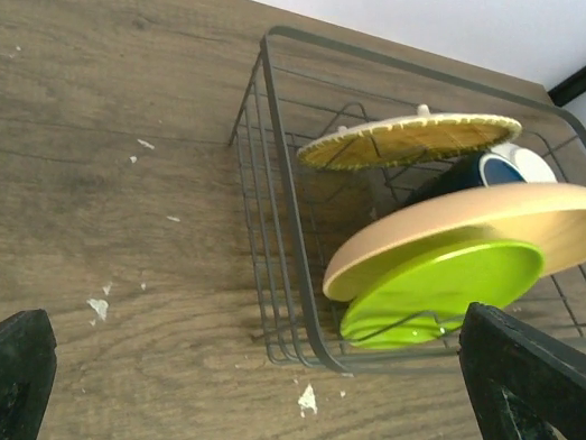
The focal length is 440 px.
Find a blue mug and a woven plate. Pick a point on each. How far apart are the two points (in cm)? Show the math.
Blue mug: at (482, 170), depth ≈ 37.2 cm
Woven plate: at (425, 136), depth ≈ 33.6 cm
Difference in the image plane ≈ 6.8 cm
Depth difference = 37.2 - 33.6 = 3.6 cm
Total distance = √(difference in the image plane² + depth difference²) = √(6.8² + 3.6²) = 7.7 cm
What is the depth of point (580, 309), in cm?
50.8
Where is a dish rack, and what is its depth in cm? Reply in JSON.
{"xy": [313, 85], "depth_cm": 50.7}
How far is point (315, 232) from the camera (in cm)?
39.6
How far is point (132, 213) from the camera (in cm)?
33.4
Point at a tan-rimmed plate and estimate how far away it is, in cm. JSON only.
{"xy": [552, 223], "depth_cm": 29.9}
